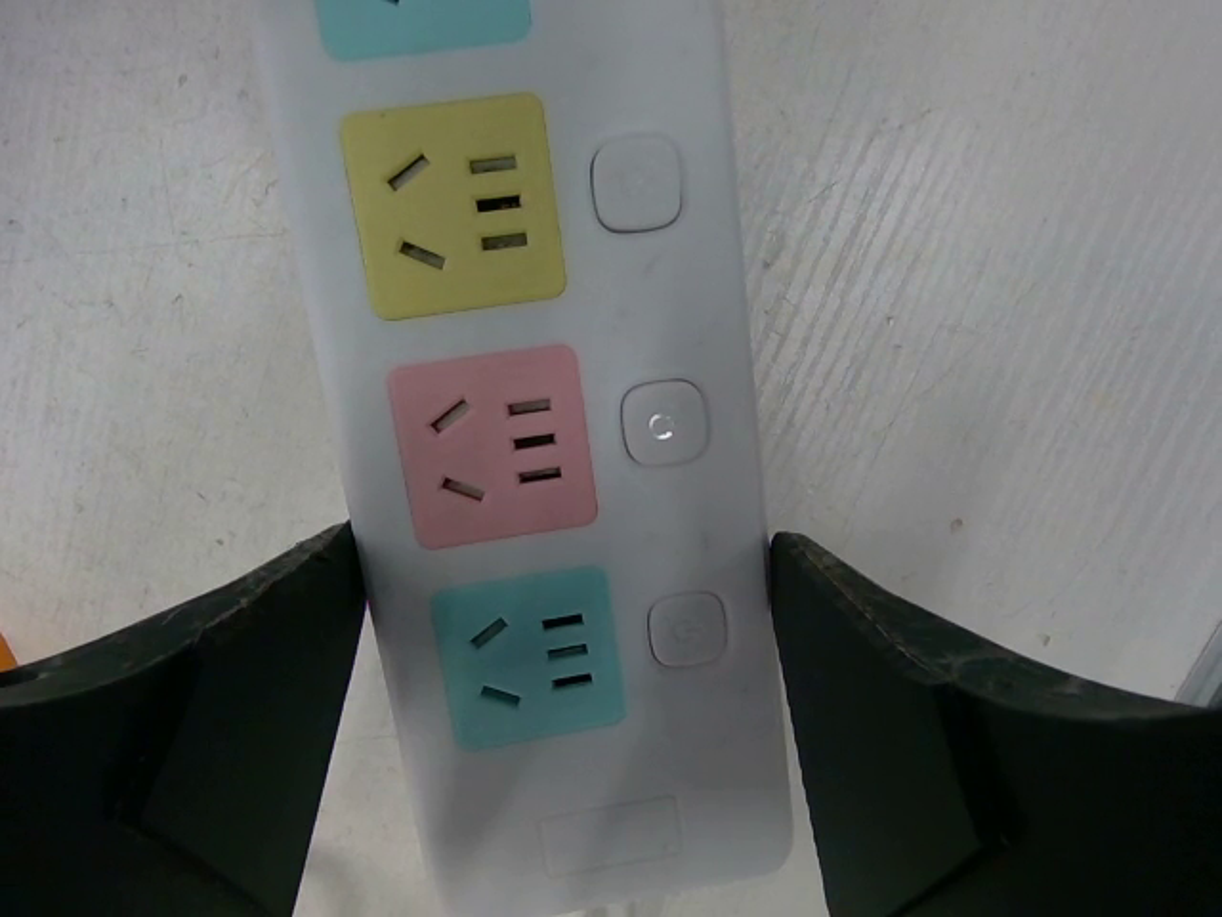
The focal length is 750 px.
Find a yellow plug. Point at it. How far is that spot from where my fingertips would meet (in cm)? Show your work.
Where the fingertips would meet: pixel (569, 550), depth: about 14.9 cm
Yellow plug: pixel (451, 186), depth: about 12.5 cm
Ahead = object depth - fingertip depth = 12.5 - 14.9 = -2.4 cm
Right of the fingertips: about -1.9 cm
Down from the fingertips: about -6.4 cm
Total distance = sqrt(ahead^2 + right^2 + down^2) = sqrt((-2.4)^2 + (-1.9)^2 + (-6.4)^2) = 7.1 cm
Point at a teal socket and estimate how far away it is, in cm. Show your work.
Location: (527, 644)
Edges: (444, 673), (615, 642)
Size in pixels = sqrt((615 - 444)^2 + (673 - 642)^2) = 174 px
Actual size: about 3.3 cm
Distance from the camera = focal length * actual size / size in pixels = 750 * 3.3 / 174 = 14.2 cm
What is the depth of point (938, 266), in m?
0.16
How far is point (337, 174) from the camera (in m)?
0.12
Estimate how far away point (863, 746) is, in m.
0.10
